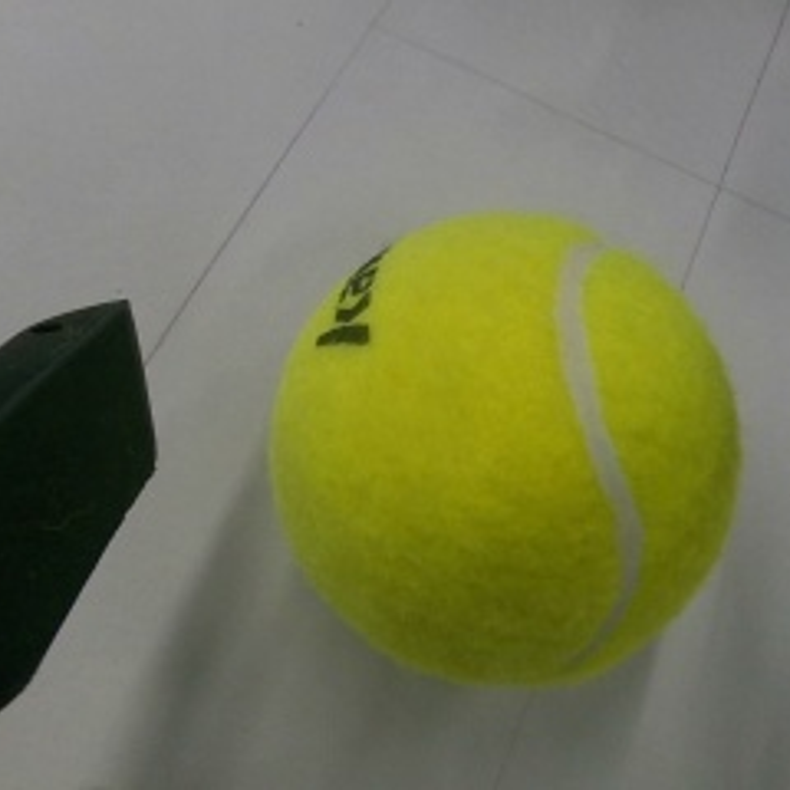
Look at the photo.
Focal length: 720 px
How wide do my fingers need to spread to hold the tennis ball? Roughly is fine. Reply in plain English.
Something like 59 mm.

